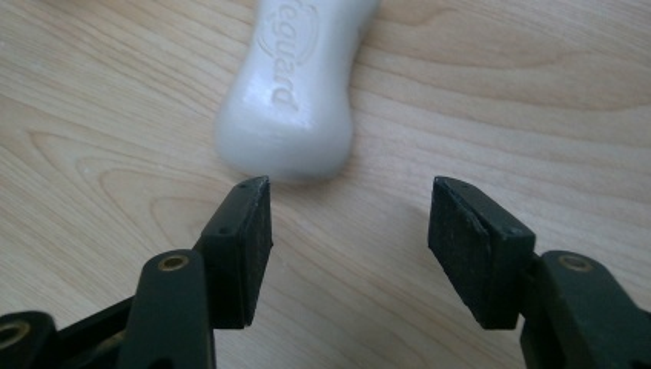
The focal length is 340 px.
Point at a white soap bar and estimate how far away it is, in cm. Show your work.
Location: (297, 85)
Edge pixels: (240, 73), (347, 94)
Size in the image = √((347 - 240)² + (94 - 73)²) = 109 px
True size ≈ 3.7 cm
Distance from the camera = focal length · true size / size in the image = 340 · 3.7 / 109 = 11.5 cm
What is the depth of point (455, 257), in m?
0.084
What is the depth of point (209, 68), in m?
0.150
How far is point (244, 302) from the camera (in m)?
0.073
